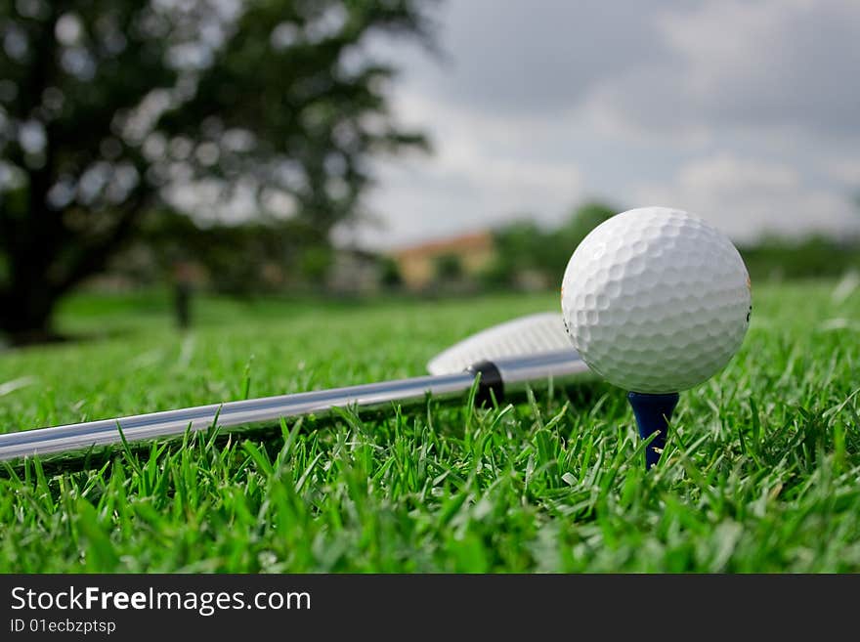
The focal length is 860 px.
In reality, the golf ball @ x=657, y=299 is 1.8 inches wide.
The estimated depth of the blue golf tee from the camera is 8.6 inches.
